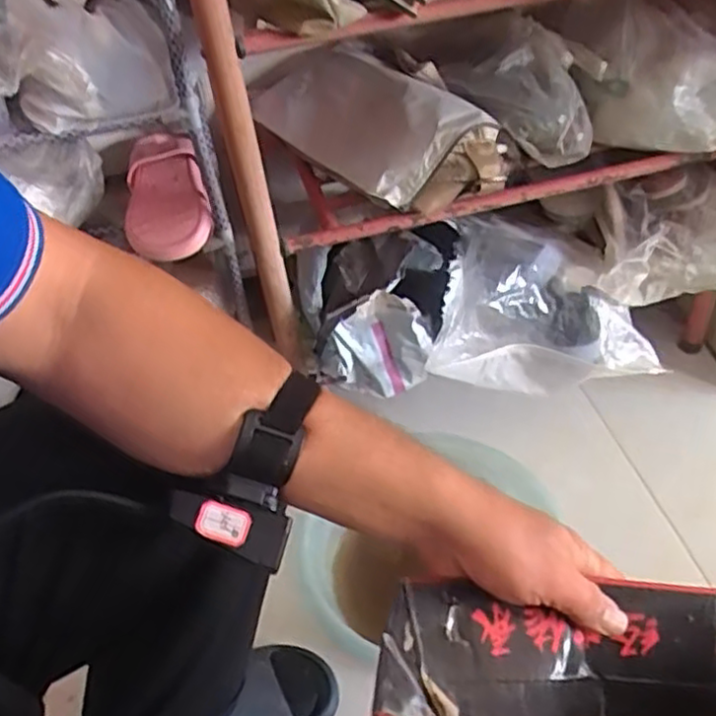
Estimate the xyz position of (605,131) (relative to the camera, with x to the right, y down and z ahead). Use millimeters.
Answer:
(319, -292, 916)

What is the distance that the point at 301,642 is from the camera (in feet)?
2.685

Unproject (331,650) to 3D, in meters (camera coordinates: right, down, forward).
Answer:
(-0.030, 0.332, 0.807)

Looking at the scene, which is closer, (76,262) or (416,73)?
(76,262)

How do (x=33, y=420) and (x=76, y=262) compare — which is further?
(x=33, y=420)

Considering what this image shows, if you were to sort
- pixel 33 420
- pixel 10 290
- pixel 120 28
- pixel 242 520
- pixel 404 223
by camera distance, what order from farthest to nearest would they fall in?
1. pixel 404 223
2. pixel 120 28
3. pixel 33 420
4. pixel 242 520
5. pixel 10 290

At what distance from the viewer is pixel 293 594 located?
836 millimetres

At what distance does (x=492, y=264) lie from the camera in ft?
2.782

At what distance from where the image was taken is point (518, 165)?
2.856 ft

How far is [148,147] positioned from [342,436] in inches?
26.42

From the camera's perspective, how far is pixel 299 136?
36.59 inches

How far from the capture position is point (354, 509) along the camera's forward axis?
41.0cm

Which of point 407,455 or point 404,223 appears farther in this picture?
point 404,223

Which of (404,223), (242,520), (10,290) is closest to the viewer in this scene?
(10,290)

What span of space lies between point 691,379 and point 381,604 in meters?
0.612

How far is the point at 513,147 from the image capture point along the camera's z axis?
2.792ft

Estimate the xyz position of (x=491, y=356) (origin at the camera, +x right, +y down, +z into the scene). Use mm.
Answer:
(164, -2, 871)

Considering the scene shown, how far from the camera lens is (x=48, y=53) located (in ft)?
2.057

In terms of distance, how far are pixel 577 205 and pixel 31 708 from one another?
2.567ft

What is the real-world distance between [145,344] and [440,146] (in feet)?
1.631

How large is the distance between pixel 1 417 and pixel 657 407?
89.3 centimetres

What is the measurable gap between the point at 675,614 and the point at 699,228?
60.4 cm

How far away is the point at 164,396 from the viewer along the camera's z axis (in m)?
0.384
